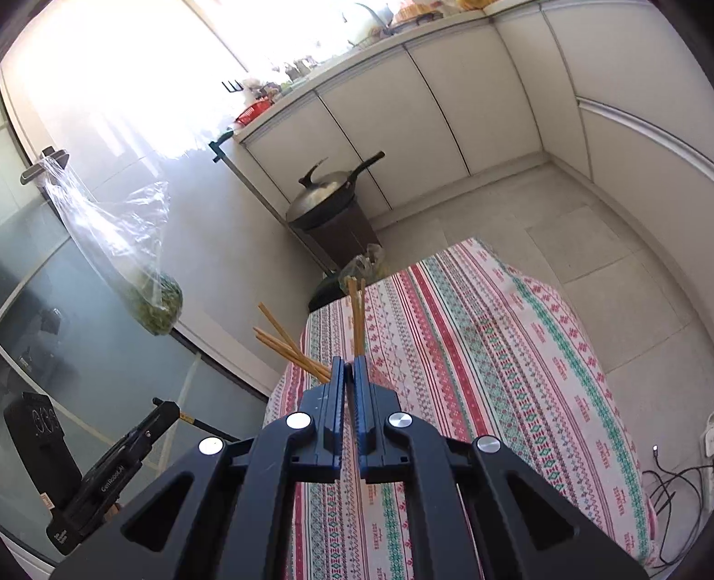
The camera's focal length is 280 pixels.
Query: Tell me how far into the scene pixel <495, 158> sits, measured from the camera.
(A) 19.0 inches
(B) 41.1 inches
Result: (B) 41.1 inches
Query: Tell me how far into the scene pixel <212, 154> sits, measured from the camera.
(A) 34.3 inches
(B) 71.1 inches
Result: (A) 34.3 inches
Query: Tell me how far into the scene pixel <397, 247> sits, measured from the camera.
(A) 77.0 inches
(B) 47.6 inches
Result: (B) 47.6 inches
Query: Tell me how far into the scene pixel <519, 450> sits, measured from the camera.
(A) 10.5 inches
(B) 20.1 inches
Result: (A) 10.5 inches
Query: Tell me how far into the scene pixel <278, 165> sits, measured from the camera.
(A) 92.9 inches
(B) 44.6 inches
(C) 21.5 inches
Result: (B) 44.6 inches
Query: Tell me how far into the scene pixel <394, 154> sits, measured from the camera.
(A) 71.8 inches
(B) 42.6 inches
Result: (B) 42.6 inches
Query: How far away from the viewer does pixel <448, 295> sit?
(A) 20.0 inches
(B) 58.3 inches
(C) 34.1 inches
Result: (A) 20.0 inches
